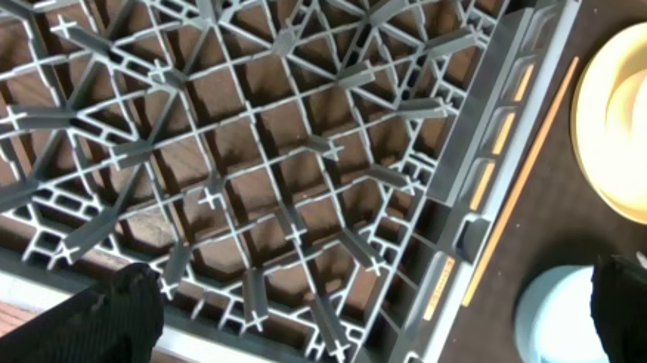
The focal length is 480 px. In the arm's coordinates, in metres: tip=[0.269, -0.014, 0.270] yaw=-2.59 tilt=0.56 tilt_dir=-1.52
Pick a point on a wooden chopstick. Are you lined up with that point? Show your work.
Wooden chopstick: at (566, 80)
Spot straight below the gripper: (263, 170)
Error right in the image ≈ 0.264 m
Error up in the image ≈ 0.077 m
Image right, in the arm's axes = (cos(yaw), sin(yaw)) = (cos(-2.59), sin(-2.59)) = (-0.852, -0.524)
Image up, in the arm's axes = (-sin(yaw), cos(yaw)) = (0.524, -0.852)
Move = error right × image right + error up × image up = 0.264 × (-0.852, -0.524) + 0.077 × (0.524, -0.852) = (-0.185, -0.204) m
Target = tip + move = (0.269, -0.014) + (-0.185, -0.204) = (0.084, -0.218) m
Distance to move = √((-0.185)² + (-0.204)²) = 0.275 m
Lined up (within 0.02 m)? 0.275 ≥ 0.02, so no
